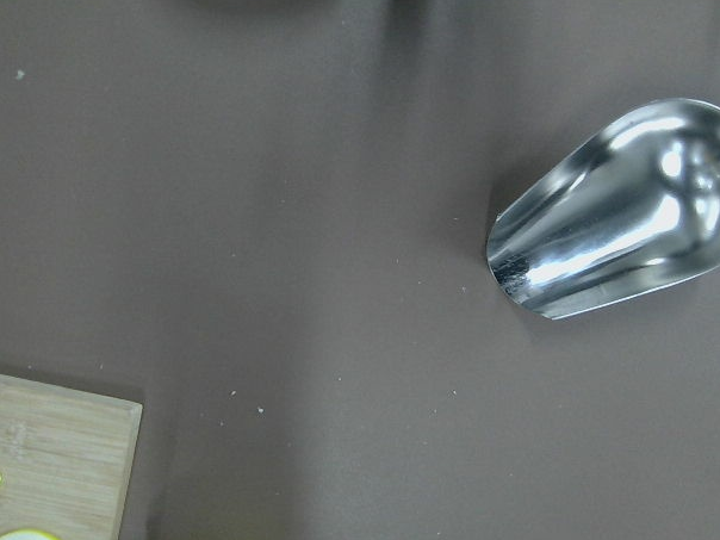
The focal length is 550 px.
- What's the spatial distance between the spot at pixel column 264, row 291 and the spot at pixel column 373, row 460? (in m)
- about 0.122 metres
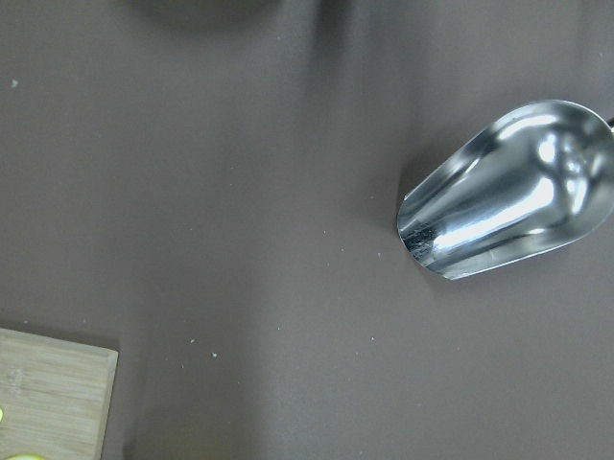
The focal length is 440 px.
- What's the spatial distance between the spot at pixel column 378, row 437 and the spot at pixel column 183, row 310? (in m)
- about 0.172 metres
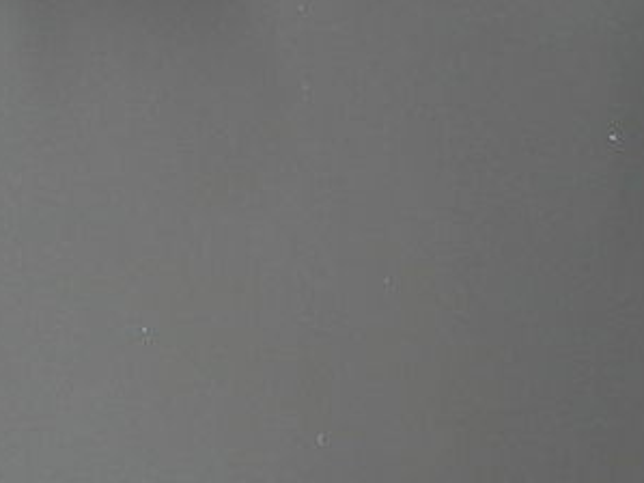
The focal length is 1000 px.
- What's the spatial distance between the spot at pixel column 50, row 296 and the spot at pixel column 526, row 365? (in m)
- about 0.173 metres
